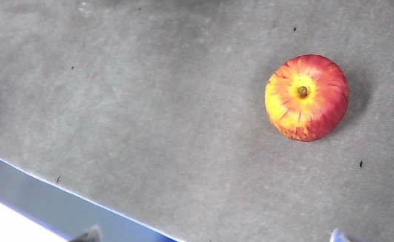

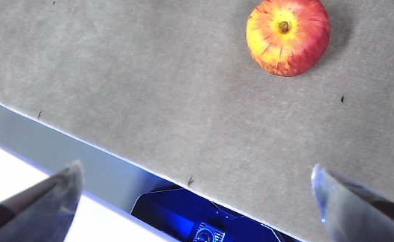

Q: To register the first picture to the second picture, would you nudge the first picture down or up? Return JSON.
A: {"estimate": "up"}
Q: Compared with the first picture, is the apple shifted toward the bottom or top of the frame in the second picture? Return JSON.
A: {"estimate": "top"}
